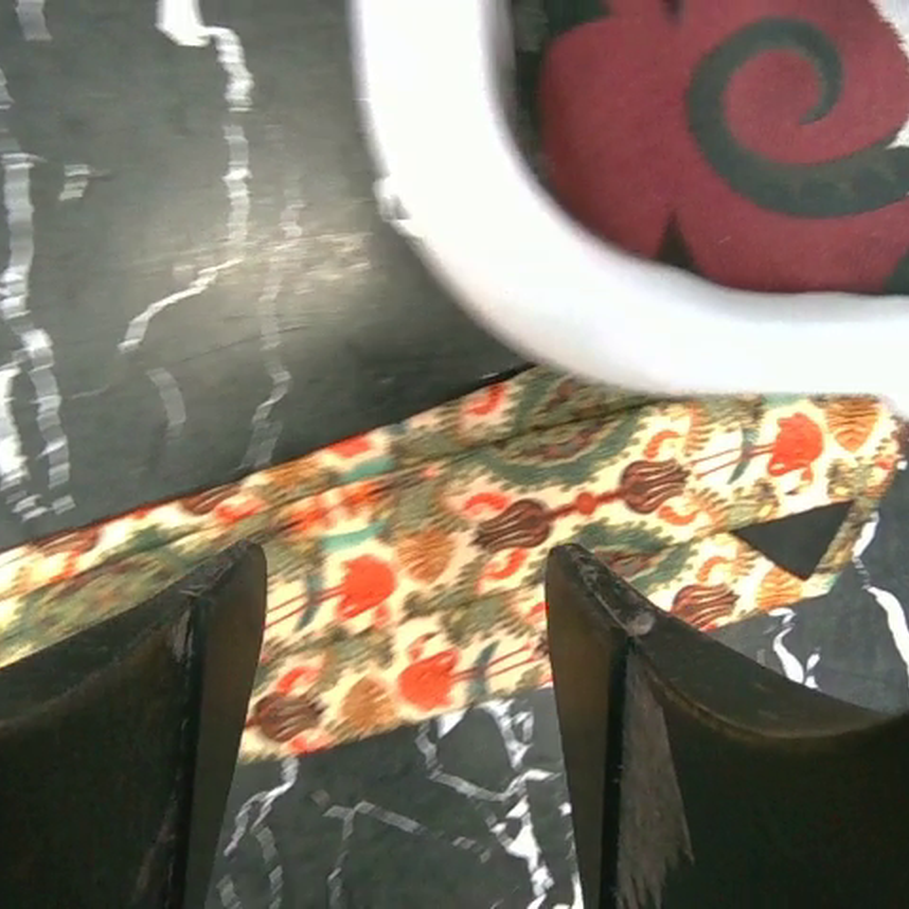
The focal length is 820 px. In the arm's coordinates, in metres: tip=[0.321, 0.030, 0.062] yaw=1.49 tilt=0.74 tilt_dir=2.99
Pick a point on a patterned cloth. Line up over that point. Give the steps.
Patterned cloth: at (406, 521)
Where the gripper would land: (395, 511)
Error right in the picture ≈ 0.002 m
Error up in the picture ≈ -0.002 m
Picture right, in the arm's axes = (cos(yaw), sin(yaw)) = (cos(1.49), sin(1.49)) = (0.081, 0.997)
Picture up, in the arm's axes = (-sin(yaw), cos(yaw)) = (-0.997, 0.081)
Move = error right × picture right + error up × picture up = 0.002 × (0.081, 0.997) + (-0.002) × (-0.997, 0.081) = (0.002, 0.002) m
Target = tip + move = (0.321, 0.030) + (0.002, 0.002) = (0.323, 0.032) m
Length of the move = √(0.002² + 0.002²) = 0.003 m
Lined up already (within 0.02 m)? 0.003 < 0.02, so yes
